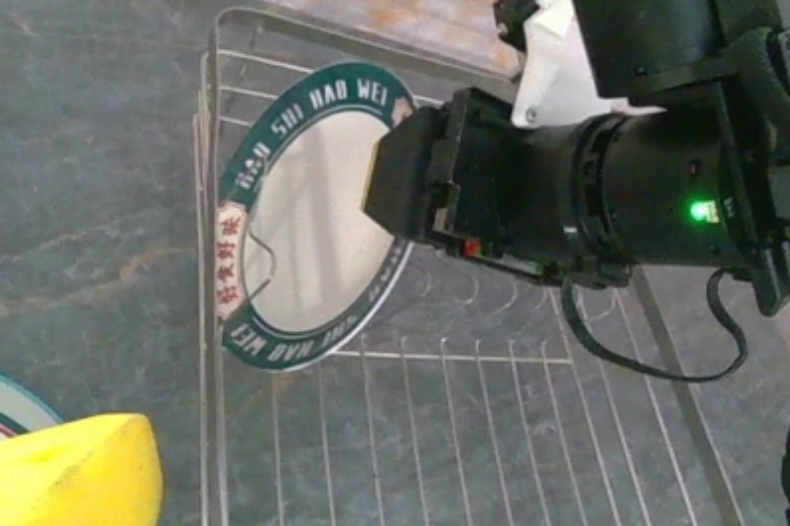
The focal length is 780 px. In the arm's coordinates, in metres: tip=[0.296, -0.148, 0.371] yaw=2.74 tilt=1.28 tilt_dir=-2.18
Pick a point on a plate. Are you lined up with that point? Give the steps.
Plate: pixel (306, 268)
Going straight down, the gripper lands: below the image
Gap right in the image ≈ 0.071 m
Gap up in the image ≈ 0.218 m
Image right, in the arm's axes = (cos(yaw), sin(yaw)) = (cos(2.74), sin(2.74)) = (-0.920, 0.391)
Image up, in the arm's axes = (-sin(yaw), cos(yaw)) = (-0.391, -0.920)
Move = gap right · image right + gap up · image up = 0.071 · (-0.920, 0.391) + 0.218 · (-0.391, -0.920) = (-0.151, -0.173) m
Target = tip + move = (0.296, -0.148) + (-0.151, -0.173) = (0.145, -0.321) m
Length of the move = √((-0.151)² + (-0.173)²) = 0.230 m
Lined up (within 0.02 m)? 0.230 ≥ 0.02, so no
